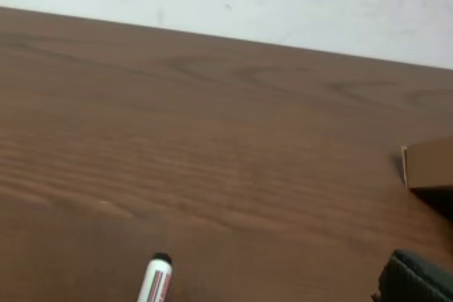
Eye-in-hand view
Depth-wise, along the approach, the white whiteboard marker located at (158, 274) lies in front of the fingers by 5.1 in.
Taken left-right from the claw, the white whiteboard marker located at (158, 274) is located 0.2 in to the left.
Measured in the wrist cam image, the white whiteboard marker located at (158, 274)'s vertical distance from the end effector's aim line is 5.2 in down.
